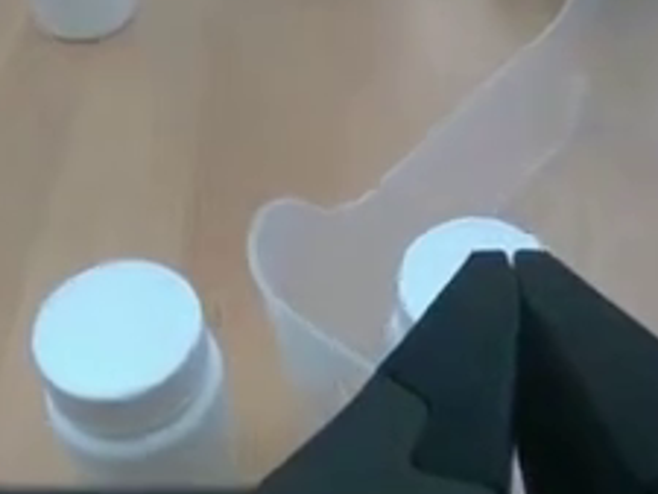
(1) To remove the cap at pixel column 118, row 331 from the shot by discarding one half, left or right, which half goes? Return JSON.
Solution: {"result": "left"}
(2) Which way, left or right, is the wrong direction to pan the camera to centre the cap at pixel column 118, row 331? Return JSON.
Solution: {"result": "right"}
